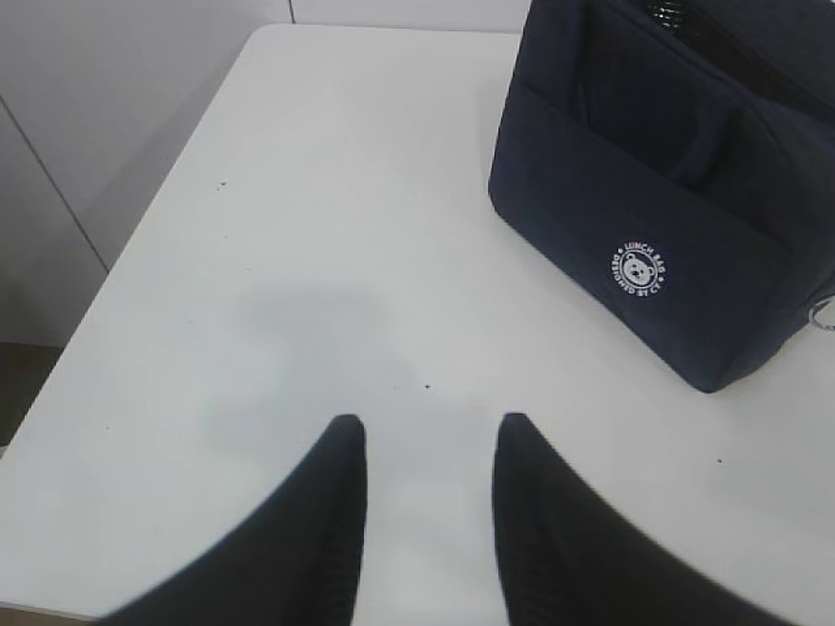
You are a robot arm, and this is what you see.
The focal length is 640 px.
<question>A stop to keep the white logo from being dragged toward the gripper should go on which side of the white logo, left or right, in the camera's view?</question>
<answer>left</answer>
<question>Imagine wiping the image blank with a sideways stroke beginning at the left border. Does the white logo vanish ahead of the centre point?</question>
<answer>no</answer>
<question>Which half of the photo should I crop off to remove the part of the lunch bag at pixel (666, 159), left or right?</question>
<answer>right</answer>
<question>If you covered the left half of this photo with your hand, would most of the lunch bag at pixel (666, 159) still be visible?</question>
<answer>yes</answer>
